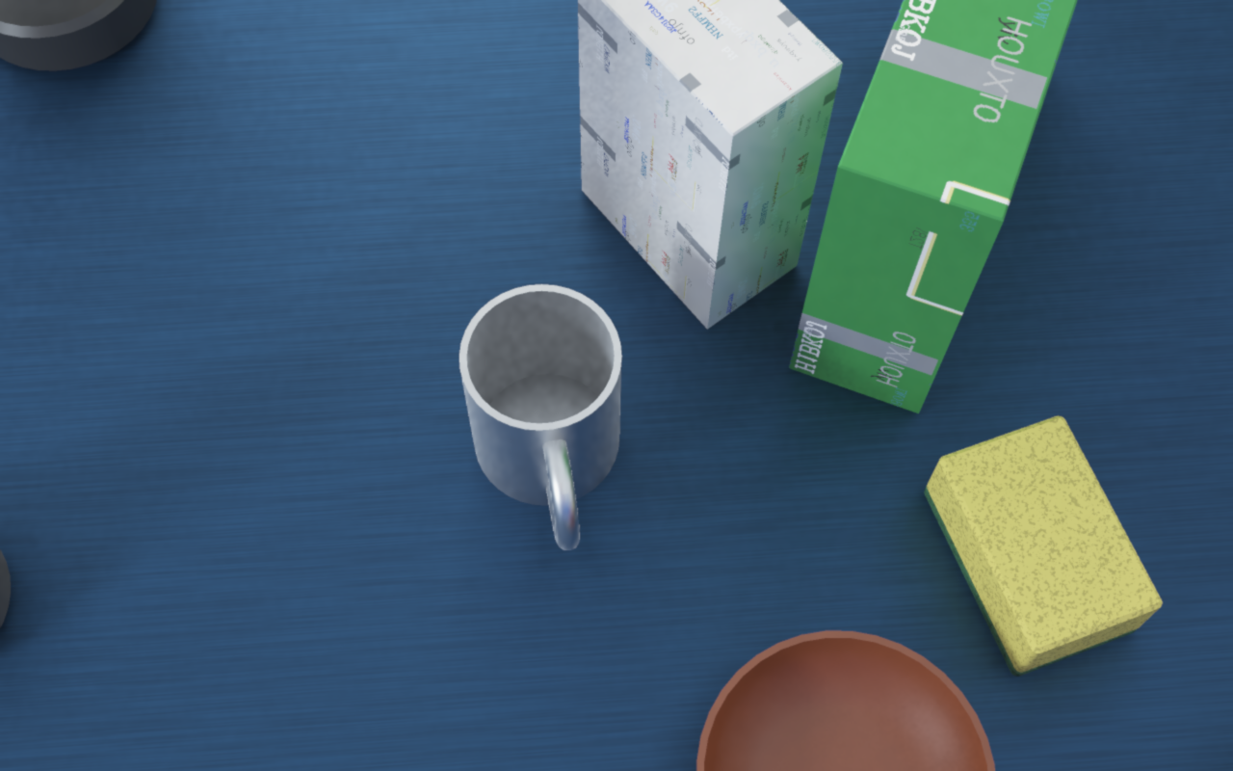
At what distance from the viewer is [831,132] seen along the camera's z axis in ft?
2.67

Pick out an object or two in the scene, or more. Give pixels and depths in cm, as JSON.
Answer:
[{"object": "mug", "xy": [543, 381], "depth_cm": 74.8}, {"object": "box", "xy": [925, 190], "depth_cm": 59.4}]

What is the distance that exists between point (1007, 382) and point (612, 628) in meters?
0.22

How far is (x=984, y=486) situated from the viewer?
27.16 inches

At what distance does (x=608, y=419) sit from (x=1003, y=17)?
227mm

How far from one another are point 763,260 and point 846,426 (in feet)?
0.28

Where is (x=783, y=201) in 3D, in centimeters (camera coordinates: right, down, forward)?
(7.3, -8.0, 70.4)

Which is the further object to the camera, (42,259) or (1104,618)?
(42,259)

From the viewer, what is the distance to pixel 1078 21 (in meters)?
0.84

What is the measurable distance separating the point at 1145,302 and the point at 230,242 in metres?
0.45

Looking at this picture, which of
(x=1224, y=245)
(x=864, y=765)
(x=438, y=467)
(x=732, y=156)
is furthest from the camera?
(x=1224, y=245)

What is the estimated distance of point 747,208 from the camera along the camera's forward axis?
0.68m

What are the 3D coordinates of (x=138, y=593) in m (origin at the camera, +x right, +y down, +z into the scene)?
(-0.211, 0.092, 0.707)

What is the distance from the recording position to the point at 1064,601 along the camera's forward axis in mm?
668

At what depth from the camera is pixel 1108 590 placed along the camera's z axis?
0.67 metres

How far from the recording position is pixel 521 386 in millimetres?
747

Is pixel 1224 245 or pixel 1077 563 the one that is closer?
pixel 1077 563

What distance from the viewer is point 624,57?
658mm
